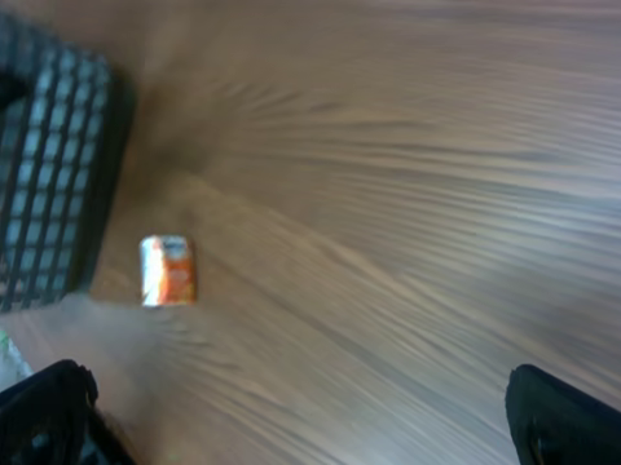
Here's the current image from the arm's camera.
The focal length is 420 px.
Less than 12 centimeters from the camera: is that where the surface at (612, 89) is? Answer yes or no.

no

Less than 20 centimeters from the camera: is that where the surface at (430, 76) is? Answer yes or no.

no

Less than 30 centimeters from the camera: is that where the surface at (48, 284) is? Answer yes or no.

no

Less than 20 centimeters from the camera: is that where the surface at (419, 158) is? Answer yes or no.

no

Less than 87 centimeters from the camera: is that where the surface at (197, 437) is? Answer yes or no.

yes

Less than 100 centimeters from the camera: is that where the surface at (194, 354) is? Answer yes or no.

yes

